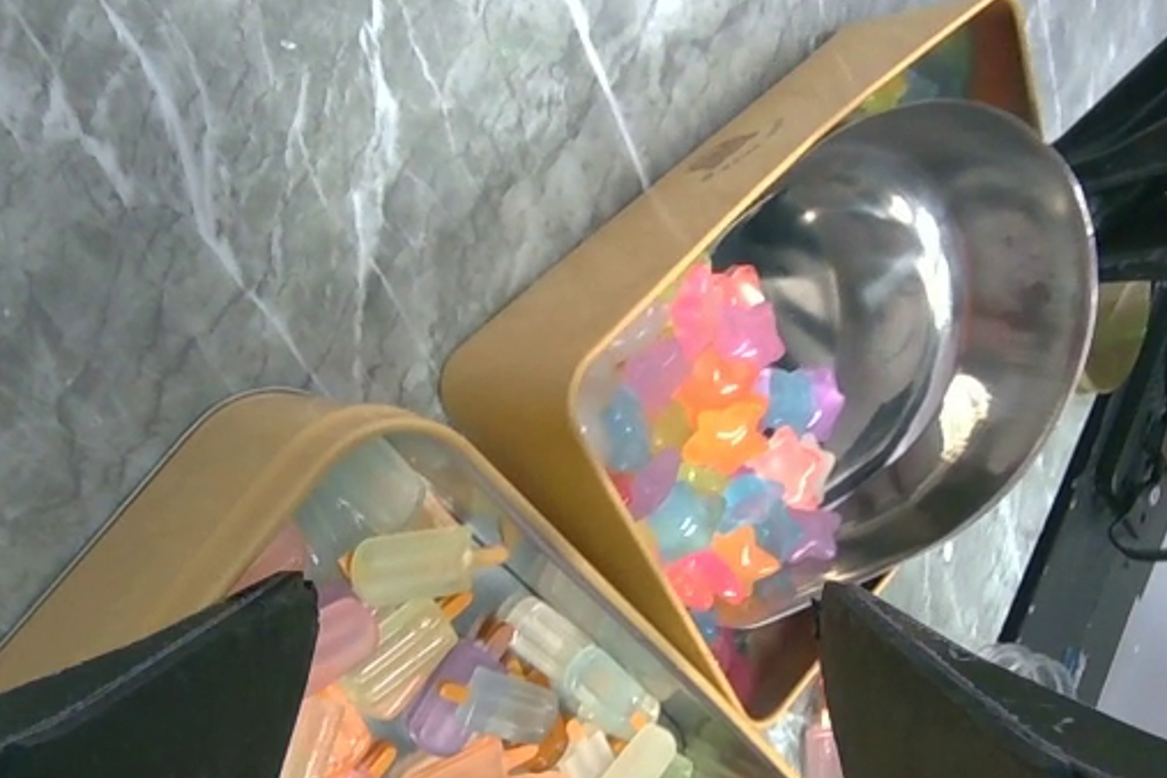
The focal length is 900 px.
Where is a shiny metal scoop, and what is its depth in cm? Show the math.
Location: (921, 254)
Edges: (900, 110), (912, 554)
Apparent size = sqrt((912 - 900)^2 + (554 - 110)^2) = 444 px
Real size ≈ 12.0 cm
Distance = focal length * real size / apparent size = 900 * 12.0 / 444 = 24.3 cm
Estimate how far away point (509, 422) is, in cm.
19.0
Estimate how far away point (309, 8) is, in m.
0.18
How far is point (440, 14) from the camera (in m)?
0.20
